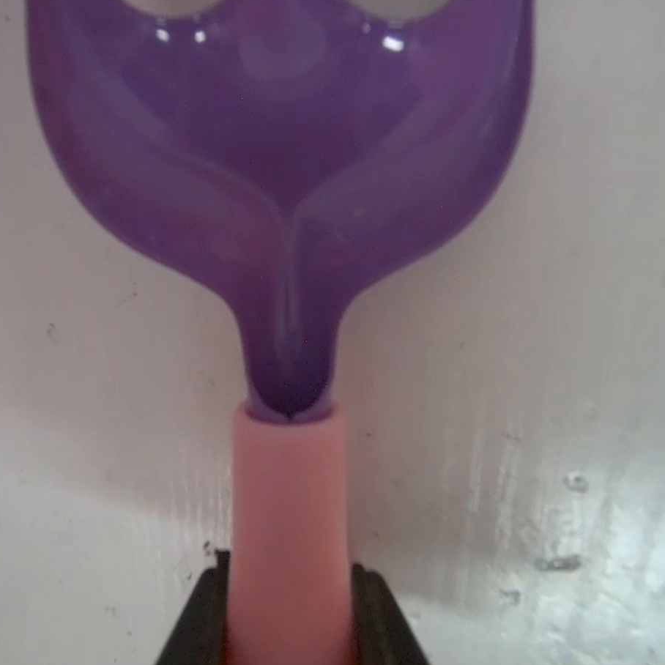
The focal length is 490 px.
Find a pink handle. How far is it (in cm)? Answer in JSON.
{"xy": [291, 663], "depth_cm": 7.5}
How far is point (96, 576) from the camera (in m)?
0.124
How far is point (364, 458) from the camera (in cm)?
9.8
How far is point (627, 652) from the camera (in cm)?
9.2
